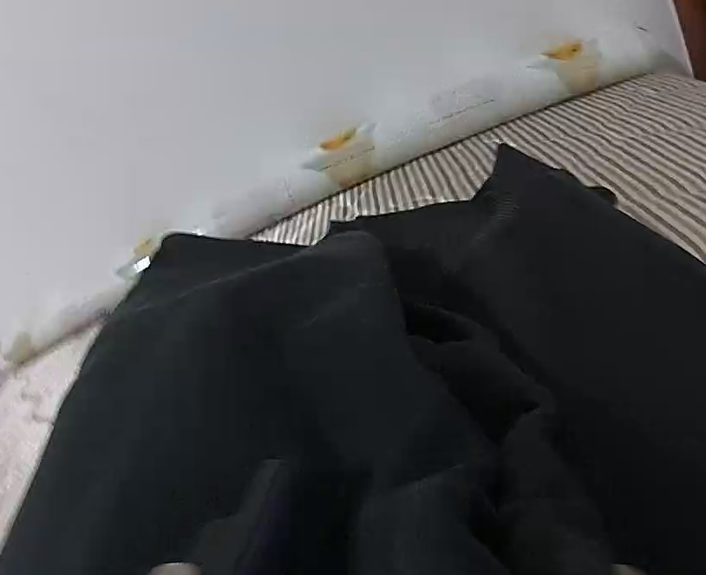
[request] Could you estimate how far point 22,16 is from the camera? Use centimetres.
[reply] 47.7 cm
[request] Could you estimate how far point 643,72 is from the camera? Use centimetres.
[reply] 47.7 cm
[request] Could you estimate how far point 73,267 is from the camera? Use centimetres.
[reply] 62.6 cm
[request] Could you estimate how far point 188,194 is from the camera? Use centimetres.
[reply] 58.4 cm
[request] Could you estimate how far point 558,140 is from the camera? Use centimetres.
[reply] 44.9 cm
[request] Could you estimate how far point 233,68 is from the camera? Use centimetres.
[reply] 52.2 cm
